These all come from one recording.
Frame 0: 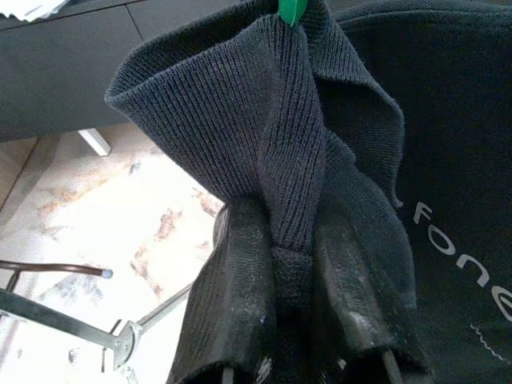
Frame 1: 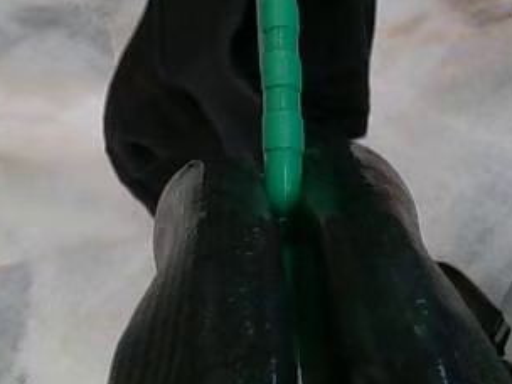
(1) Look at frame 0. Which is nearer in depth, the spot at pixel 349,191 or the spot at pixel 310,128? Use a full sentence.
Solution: Looking at the spot at pixel 349,191 and the spot at pixel 310,128, what sits nearer the lens is the spot at pixel 310,128.
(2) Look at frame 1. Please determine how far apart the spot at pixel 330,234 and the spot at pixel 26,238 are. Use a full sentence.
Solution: The spot at pixel 330,234 and the spot at pixel 26,238 are 81.7cm apart.
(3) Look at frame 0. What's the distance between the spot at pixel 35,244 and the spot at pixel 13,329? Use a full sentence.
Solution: A straight line from the spot at pixel 35,244 to the spot at pixel 13,329 would be 25.9cm long.
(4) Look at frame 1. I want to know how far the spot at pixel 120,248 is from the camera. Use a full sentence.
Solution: The estimated depth of the spot at pixel 120,248 from the camera is 84.1cm.
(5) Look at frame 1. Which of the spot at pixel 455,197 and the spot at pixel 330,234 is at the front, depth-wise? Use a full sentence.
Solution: Between the spot at pixel 455,197 and the spot at pixel 330,234, the lens is nearest to the spot at pixel 330,234.
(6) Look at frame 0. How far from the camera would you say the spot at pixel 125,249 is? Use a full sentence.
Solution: The range from the camera to the spot at pixel 125,249 is 94.5cm.
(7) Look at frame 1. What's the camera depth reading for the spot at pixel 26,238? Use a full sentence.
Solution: The camera's distance to the spot at pixel 26,238 comes out to 83.4cm.
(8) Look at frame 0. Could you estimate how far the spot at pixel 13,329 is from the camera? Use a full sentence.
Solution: In camera coordinates, the spot at pixel 13,329 has a depth of 86.5cm.
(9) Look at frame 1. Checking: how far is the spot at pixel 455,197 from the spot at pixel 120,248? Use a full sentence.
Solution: As the crow flies, the spot at pixel 455,197 to the spot at pixel 120,248 is 43.7cm.
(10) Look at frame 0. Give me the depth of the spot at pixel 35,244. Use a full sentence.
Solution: From where the picture was taken, the spot at pixel 35,244 is about 101.8cm away.
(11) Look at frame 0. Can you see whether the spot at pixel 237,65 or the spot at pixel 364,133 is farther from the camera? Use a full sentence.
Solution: Between the spot at pixel 237,65 and the spot at pixel 364,133, the one lying at greater depth is the spot at pixel 364,133.
